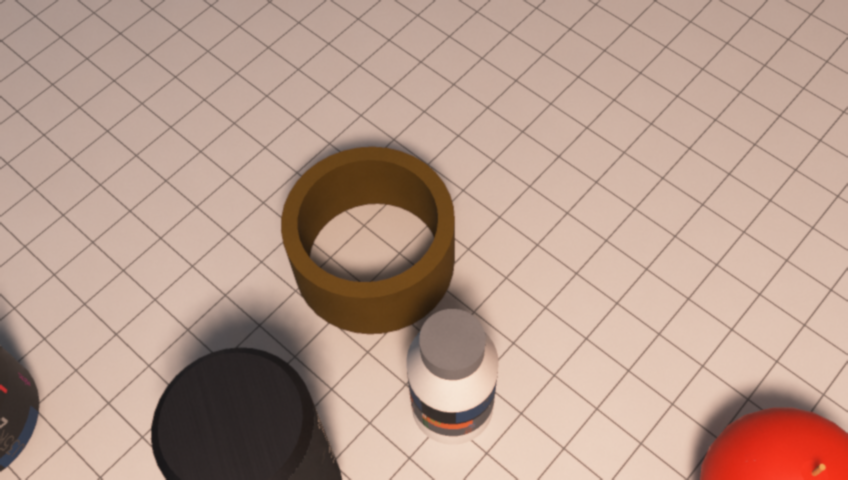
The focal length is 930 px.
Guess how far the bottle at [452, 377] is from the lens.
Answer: 421 millimetres.
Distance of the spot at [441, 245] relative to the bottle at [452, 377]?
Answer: 93 millimetres.
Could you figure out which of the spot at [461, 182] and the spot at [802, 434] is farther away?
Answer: The spot at [461, 182].
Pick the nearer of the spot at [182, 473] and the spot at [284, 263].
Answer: The spot at [182, 473].
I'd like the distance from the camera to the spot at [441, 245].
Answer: 492 millimetres.
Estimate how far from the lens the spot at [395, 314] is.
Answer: 502 millimetres.
